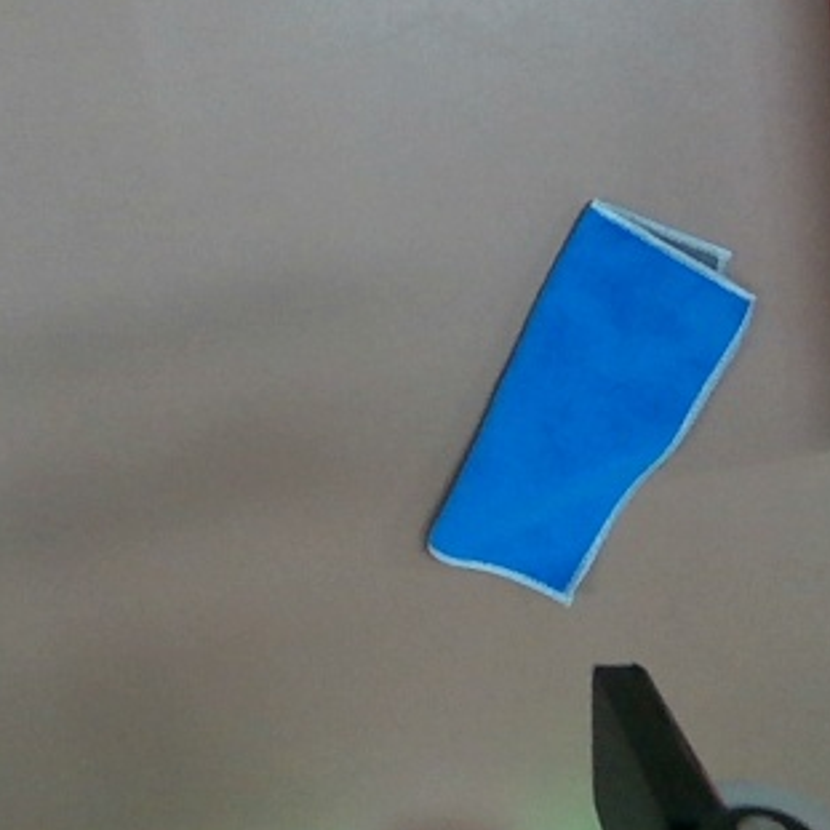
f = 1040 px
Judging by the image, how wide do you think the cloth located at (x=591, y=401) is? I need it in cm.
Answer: 12 cm
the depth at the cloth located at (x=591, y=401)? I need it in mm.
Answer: 650 mm from the camera.
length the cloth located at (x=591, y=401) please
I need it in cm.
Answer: It's 25 cm long.
